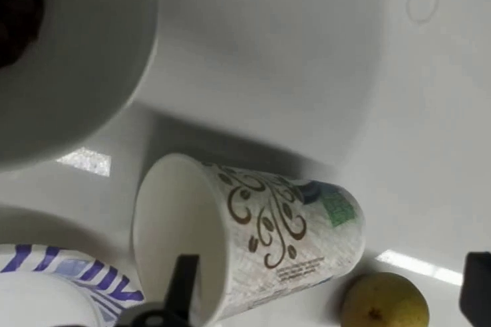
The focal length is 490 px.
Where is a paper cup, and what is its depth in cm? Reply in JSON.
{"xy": [285, 235], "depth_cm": 23.5}
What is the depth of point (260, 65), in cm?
27.8
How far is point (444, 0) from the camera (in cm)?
32.7
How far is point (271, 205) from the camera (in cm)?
23.5
